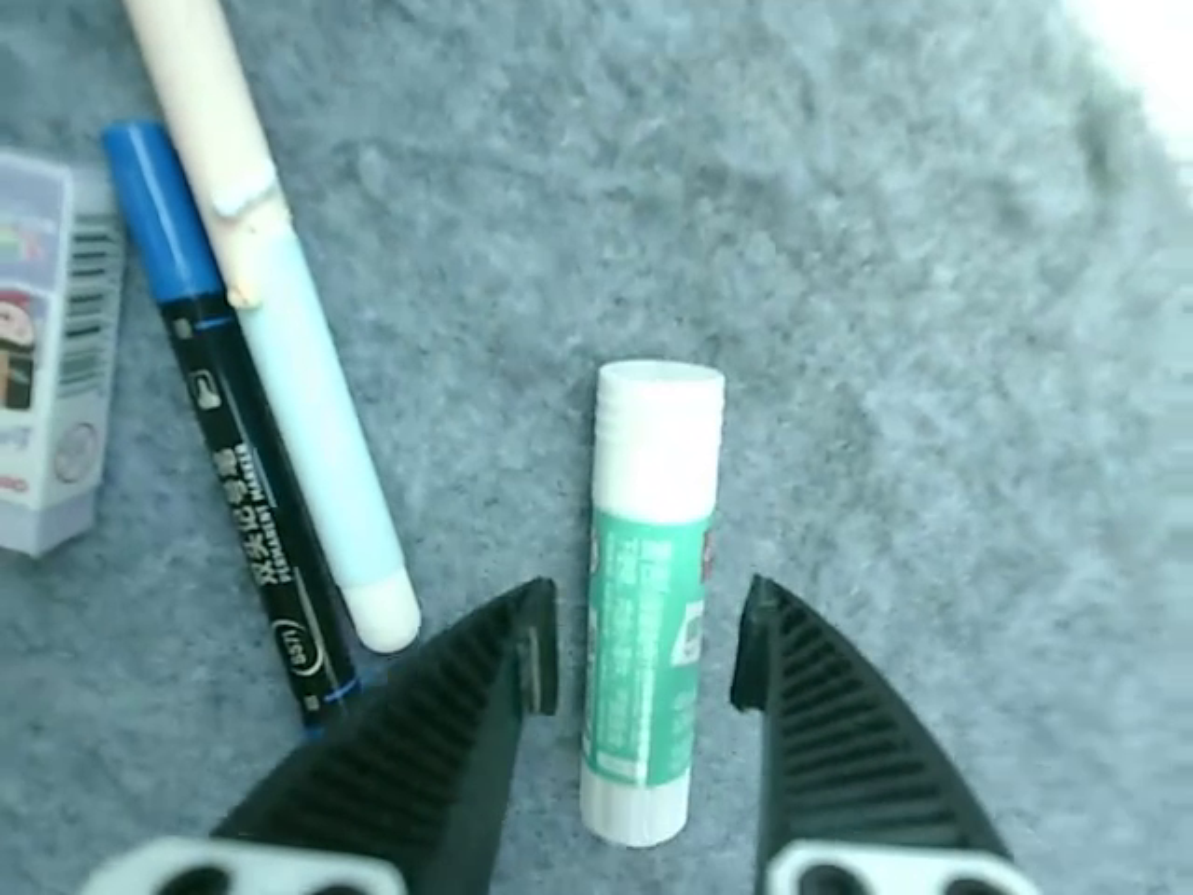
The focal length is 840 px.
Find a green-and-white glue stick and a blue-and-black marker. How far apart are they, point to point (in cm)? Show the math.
Green-and-white glue stick: at (653, 597), depth ~ 13.3 cm
Blue-and-black marker: at (233, 467), depth ~ 13.4 cm
Gap across the image ~ 7.0 cm
Depth gap = 13.4 - 13.3 = 0.1 cm
Distance = sqrt(gap across the image**2 + depth gap**2) = sqrt(7.0**2 + 0.1**2) = 7.0 cm
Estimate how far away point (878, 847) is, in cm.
7.8
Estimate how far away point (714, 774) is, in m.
0.16
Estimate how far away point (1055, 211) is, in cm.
13.4
